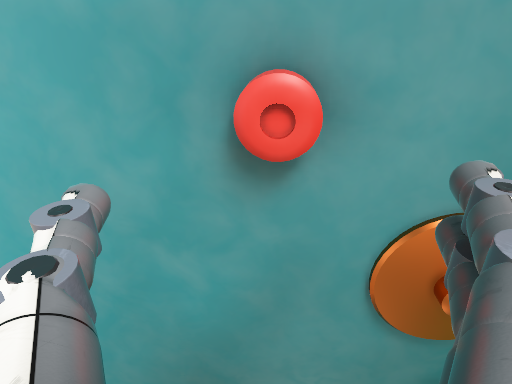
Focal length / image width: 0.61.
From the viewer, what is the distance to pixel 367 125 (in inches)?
9.12

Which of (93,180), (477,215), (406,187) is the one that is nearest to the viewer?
(477,215)

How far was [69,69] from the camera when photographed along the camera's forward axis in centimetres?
23.2

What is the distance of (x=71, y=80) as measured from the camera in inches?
9.26

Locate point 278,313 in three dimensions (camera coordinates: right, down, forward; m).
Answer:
(0.023, 0.125, 0.325)

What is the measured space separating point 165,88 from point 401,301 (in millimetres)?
274

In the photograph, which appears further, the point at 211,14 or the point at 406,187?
the point at 406,187

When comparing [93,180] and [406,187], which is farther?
[93,180]

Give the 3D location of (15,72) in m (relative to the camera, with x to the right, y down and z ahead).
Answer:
(-0.179, -0.089, 0.236)

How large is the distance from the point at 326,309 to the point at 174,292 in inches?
6.09

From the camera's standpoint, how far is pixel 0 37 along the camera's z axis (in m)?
0.226

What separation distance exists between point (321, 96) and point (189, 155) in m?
0.111

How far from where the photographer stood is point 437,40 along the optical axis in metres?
0.204

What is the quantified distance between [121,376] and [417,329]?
1.154ft

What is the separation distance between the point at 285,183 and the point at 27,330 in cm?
21.1

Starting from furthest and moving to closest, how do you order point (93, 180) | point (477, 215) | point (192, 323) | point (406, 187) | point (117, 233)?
point (192, 323)
point (117, 233)
point (93, 180)
point (406, 187)
point (477, 215)

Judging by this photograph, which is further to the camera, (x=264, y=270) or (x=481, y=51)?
(x=264, y=270)

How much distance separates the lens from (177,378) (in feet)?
1.281

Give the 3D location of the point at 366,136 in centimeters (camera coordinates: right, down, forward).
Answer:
(8.2, -4.1, 23.5)

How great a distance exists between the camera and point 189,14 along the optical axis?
20.9 cm

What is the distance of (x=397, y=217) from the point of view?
0.264 metres

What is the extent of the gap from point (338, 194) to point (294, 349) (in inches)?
7.65

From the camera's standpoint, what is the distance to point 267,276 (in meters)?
0.304
